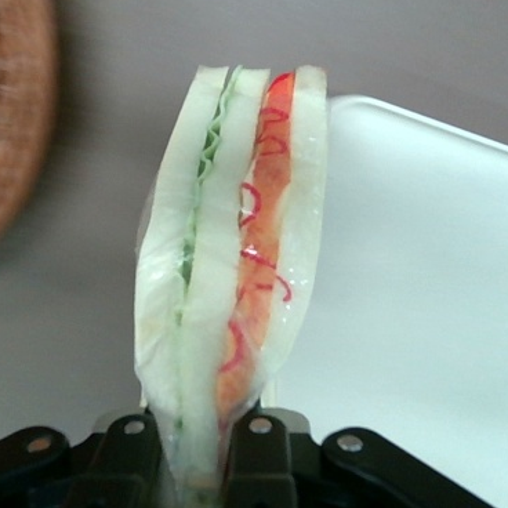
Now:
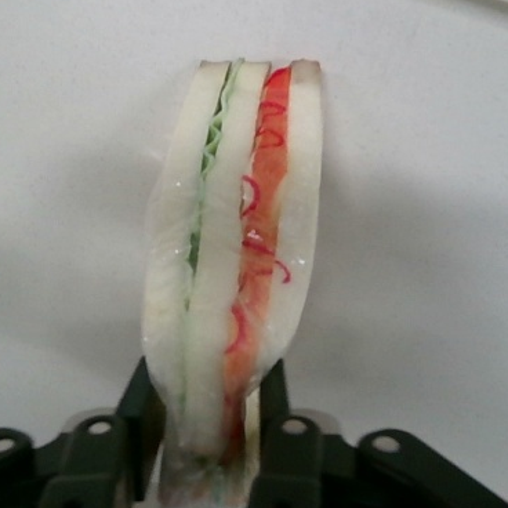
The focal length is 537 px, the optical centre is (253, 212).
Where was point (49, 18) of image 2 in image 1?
[438, 215]
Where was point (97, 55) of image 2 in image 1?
[464, 238]
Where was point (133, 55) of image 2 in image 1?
[487, 239]
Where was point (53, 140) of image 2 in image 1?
[423, 285]
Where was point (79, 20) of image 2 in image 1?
[458, 217]
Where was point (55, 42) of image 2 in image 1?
[439, 229]
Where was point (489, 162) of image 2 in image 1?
out of view
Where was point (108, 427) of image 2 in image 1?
on the gripper
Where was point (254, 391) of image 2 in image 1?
moved
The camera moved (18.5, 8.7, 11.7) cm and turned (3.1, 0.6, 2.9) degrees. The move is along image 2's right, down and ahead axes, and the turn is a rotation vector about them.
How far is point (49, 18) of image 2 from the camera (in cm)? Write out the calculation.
Match in image 1: (438, 215)
Lens distortion: small
Corrected for the turn = (438, 215) rotated by (-3.1, -0.6, -2.9) degrees = (433, 235)
Shift in x = 433 - 49 = 384 px
Pixels from centre = 433 - 253 = 180 px
Depth = (focal length · move right - pixels from centre · move ahead) / shift = (537 · 18.5 - 180 · 11.7) / 384 = (9934.5 - 2106) / 384 = 7828.5 / 384 = 20.4 cm
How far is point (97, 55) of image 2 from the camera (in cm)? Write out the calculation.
Match in image 1: (464, 238)
Lens distortion: small
Corrected for the turn = (464, 238) rotated by (-3.1, -0.6, -2.9) degrees = (460, 256)
Shift in x = 460 - 97 = 363 px
Pixels from centre = 460 - 253 = 207 px
Depth = (focal length · move right - pixels from centre · move ahead) / shift = (537 · 18.5 - 207 · 11.7) / 363 = (9934.5 - 2421.9) / 363 = 7512.6 / 363 = 20.7 cm
